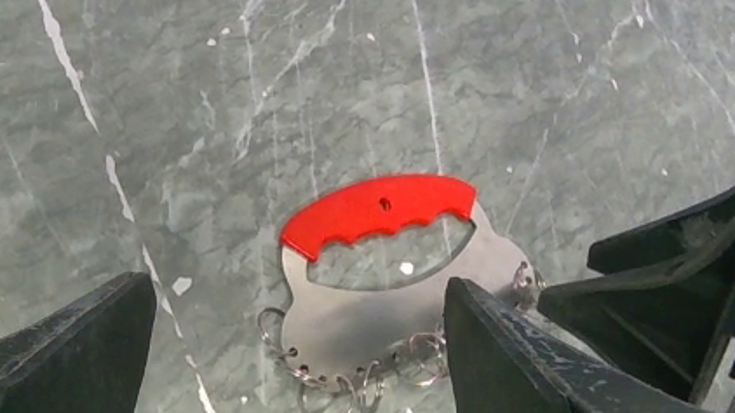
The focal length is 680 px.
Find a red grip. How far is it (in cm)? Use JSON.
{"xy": [382, 204], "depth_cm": 34.1}
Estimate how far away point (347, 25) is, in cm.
37.2
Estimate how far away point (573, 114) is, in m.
0.43
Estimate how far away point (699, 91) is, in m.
0.50
